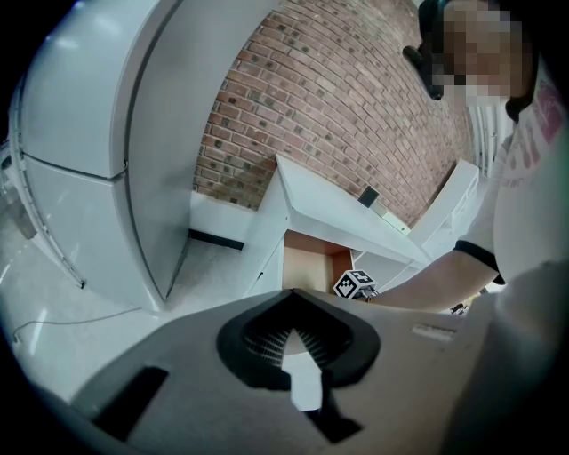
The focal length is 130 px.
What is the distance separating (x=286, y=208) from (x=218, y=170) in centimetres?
59.5

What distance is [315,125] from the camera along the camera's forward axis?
639 mm

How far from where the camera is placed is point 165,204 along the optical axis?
0.385m

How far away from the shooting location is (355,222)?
371 mm

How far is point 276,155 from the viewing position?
0.654m

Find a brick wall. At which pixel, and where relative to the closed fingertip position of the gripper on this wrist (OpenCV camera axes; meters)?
(338,116), offset (0.279, -0.679, 0.507)

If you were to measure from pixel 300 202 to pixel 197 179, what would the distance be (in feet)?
2.443

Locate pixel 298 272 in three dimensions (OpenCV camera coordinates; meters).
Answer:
(0.035, 0.164, 0.451)

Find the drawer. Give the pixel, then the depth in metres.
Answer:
(306, 266), 0.479 metres

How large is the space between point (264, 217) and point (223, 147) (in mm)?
459

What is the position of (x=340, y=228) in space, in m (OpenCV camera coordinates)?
(0.109, 0.007, 0.272)

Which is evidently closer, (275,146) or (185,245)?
(275,146)

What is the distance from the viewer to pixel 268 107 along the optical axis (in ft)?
1.789

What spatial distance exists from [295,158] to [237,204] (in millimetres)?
471

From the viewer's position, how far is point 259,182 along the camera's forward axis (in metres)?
0.791

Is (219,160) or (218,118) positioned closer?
(218,118)

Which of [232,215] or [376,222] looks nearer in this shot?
[376,222]

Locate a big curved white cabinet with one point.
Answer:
(80, 133)

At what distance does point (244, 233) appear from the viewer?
3.150 feet

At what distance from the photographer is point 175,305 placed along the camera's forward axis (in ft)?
1.703
